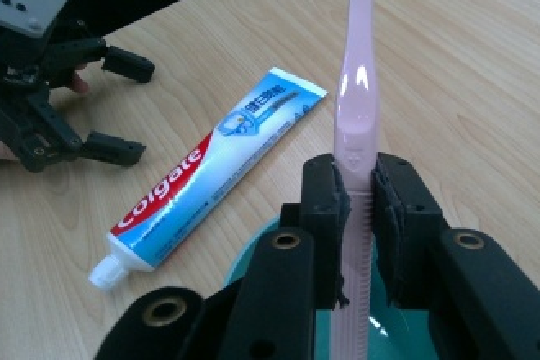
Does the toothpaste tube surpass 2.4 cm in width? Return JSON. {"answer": true}
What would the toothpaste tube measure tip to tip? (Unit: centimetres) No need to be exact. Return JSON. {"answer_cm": 21}
